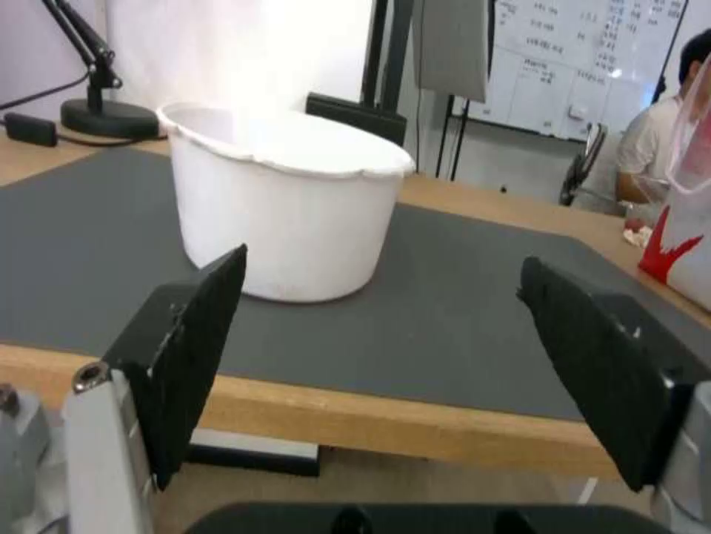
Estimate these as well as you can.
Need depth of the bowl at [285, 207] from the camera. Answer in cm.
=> Looks like 26.9 centimetres.
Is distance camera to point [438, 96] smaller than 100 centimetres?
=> no
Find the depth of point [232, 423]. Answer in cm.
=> Its depth is about 24.9 centimetres.
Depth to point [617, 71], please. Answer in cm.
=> I'd estimate 272.2 centimetres.
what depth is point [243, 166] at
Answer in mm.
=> That's 253 millimetres.
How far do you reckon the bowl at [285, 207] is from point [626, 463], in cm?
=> Best guess: 22.9 centimetres.
